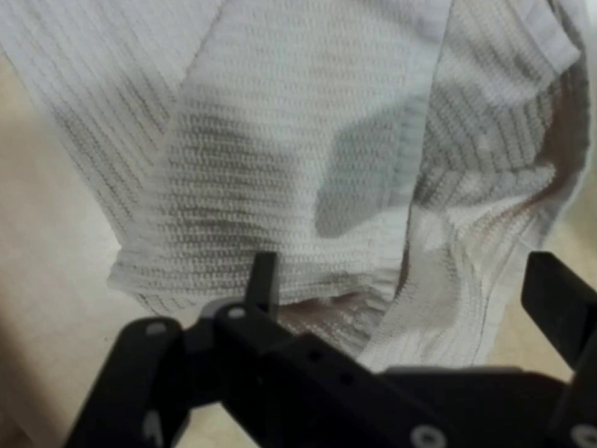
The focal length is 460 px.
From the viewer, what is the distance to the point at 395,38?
0.175 meters

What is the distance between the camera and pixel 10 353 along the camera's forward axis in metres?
0.262

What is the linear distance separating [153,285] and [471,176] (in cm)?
13.7

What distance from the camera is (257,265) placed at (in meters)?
0.143

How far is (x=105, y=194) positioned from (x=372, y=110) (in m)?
0.130

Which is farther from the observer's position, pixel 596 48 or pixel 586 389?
pixel 596 48

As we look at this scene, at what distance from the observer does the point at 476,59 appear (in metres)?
0.176

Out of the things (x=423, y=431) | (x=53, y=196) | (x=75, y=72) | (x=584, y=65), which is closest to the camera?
(x=423, y=431)

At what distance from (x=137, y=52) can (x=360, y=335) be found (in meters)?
0.153

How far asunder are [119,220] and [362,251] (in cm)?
11.8

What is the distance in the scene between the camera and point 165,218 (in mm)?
188

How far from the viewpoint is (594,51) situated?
182 mm

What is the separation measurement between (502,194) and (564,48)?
58mm

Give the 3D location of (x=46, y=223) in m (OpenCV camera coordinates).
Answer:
(-0.126, 0.000, 0.235)

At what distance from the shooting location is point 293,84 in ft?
0.602

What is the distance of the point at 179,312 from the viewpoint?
0.240 metres

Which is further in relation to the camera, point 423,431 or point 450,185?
point 450,185

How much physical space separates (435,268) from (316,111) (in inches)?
3.40

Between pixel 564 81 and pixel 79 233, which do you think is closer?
pixel 564 81

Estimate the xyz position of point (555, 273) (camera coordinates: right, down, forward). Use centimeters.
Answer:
(7.9, 1.5, 13.7)

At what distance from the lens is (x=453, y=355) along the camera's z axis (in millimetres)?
222

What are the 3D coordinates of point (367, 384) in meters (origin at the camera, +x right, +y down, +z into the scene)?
(0.013, 0.029, 0.083)

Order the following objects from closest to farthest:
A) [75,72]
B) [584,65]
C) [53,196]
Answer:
[584,65], [75,72], [53,196]
